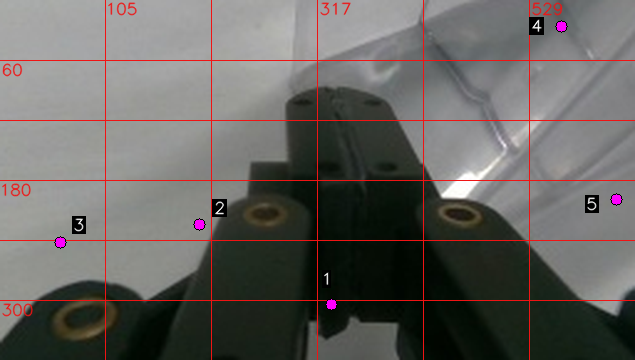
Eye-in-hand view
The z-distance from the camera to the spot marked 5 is 13.1 centimetres.
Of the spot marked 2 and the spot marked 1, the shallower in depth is the spot marked 1.
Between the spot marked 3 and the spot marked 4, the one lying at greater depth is the spot marked 4.
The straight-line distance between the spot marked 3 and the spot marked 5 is 12.7 centimetres.
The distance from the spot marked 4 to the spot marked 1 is 11.9 centimetres.
